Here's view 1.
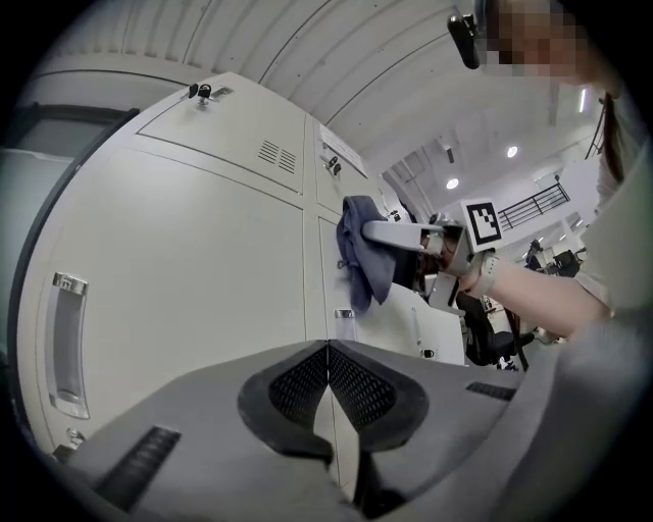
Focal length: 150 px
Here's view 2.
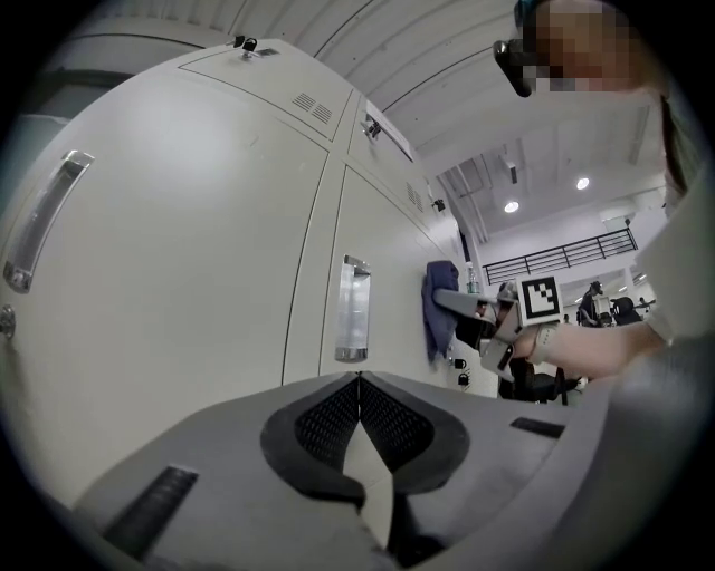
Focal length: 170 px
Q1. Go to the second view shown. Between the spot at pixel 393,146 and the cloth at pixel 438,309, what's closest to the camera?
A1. the cloth at pixel 438,309

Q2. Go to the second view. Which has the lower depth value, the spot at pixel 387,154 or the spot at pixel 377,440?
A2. the spot at pixel 377,440

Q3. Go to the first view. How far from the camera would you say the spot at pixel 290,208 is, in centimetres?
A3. 21.3 cm

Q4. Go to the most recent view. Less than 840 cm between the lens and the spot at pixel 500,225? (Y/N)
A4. Y

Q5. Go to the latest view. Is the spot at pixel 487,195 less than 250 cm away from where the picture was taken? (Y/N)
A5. N

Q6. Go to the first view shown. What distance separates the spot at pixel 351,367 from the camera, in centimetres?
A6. 7.6 cm

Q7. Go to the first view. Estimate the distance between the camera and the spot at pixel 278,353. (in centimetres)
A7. 7.9 cm

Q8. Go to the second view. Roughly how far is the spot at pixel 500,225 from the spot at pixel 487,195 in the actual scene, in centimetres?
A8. 133.6 cm

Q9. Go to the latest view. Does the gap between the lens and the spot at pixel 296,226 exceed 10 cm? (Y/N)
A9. Y

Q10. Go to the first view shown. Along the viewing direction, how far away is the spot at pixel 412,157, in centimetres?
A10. 341.2 cm

